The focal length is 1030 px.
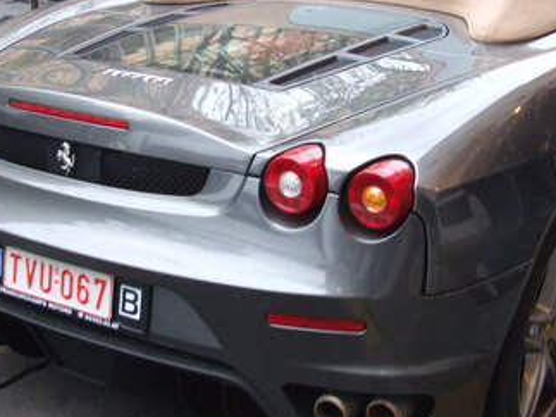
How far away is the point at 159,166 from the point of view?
2622 mm

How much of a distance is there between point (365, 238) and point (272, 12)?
56.0 inches

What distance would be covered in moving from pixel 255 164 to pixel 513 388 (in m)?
0.96

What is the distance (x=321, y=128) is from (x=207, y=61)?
0.58m

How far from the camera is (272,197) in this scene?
2454mm

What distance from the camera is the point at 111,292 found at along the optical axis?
260cm

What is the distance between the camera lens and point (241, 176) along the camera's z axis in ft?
8.19

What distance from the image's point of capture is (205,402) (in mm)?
2793

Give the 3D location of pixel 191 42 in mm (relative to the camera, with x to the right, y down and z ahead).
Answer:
(-270, -521, 3222)

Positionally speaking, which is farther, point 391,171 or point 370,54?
point 370,54

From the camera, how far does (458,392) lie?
2596 mm

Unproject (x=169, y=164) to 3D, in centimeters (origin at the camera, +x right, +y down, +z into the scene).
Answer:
(-27, -11, 261)

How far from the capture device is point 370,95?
275cm

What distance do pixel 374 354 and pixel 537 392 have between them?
0.84m

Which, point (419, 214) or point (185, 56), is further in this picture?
point (185, 56)

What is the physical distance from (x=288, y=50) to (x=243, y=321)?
0.98m

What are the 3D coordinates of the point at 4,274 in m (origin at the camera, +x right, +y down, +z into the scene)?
(-0.74, 0.18, 2.78)

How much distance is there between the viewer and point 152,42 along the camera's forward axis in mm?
3248

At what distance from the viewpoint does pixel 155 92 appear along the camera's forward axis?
9.01 feet

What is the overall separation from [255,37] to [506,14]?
2.68ft

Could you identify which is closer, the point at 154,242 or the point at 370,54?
the point at 154,242
